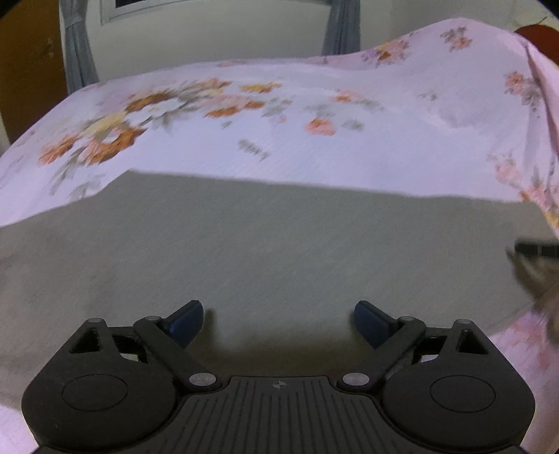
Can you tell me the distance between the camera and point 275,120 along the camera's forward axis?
0.407 metres

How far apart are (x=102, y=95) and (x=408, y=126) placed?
0.938 metres

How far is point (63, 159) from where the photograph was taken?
0.341m

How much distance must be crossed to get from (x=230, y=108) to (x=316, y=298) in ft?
1.346

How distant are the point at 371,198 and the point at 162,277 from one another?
0.690 ft

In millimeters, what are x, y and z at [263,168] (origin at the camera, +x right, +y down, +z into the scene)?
(-20, -90, 309)

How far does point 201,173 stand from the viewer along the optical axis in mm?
299

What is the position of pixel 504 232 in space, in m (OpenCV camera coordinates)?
(0.290, -0.014, 0.246)

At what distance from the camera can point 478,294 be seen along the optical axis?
0.190m

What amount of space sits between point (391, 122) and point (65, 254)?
0.554 metres

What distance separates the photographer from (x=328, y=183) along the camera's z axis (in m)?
0.296

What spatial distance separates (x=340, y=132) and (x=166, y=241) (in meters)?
0.325

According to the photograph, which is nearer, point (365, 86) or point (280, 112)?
point (280, 112)

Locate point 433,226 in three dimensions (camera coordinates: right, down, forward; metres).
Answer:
(0.161, -0.017, 0.242)

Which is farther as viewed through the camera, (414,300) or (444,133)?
(444,133)

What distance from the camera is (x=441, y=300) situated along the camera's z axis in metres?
0.189

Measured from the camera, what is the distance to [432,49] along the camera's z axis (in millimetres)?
532

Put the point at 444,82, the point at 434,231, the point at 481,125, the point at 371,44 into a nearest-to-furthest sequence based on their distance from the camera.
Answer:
the point at 434,231
the point at 481,125
the point at 444,82
the point at 371,44

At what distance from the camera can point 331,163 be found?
0.327m

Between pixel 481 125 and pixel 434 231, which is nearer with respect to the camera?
pixel 434 231

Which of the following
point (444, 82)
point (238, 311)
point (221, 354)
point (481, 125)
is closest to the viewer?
point (221, 354)

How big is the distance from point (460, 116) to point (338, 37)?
1468 mm

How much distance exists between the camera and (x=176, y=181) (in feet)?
0.832
